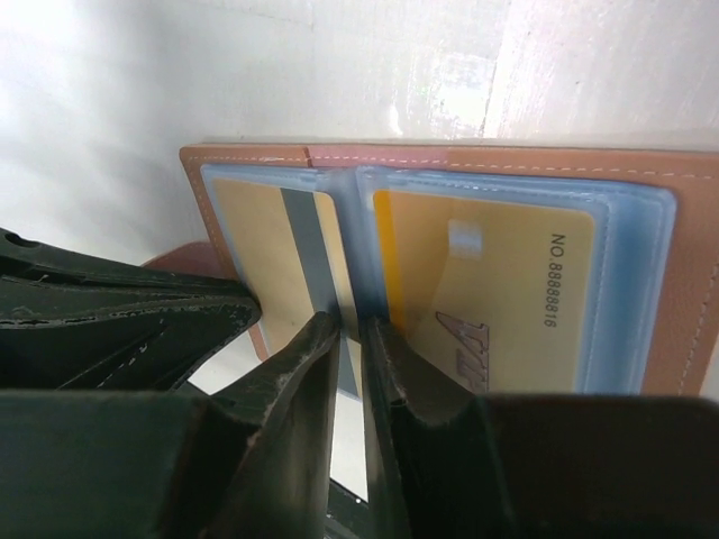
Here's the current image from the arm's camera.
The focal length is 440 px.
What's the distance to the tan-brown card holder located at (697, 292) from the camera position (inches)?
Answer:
About 3.4 inches.
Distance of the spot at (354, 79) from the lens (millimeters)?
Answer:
About 110 millimeters.
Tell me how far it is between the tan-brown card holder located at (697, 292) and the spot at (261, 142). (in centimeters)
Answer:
About 11.9 centimeters.
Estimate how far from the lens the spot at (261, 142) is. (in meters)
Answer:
About 0.139 meters.
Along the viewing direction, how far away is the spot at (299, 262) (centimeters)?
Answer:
About 14.4 centimeters.
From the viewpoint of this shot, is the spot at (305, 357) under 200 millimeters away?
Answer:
Yes.
